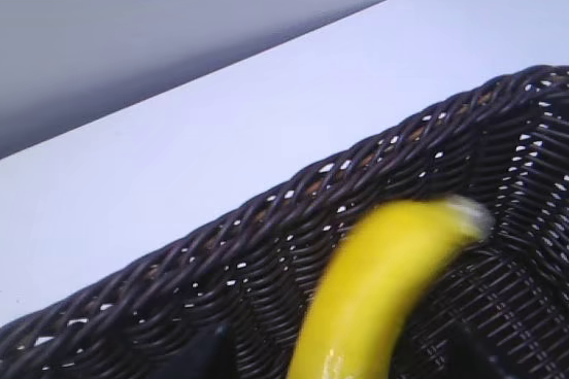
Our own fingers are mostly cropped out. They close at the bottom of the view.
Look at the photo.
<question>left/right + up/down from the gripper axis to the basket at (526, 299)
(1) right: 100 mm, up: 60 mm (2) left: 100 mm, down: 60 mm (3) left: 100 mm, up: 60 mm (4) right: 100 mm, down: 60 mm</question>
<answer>4</answer>
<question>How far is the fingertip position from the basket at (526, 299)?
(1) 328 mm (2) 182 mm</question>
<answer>2</answer>
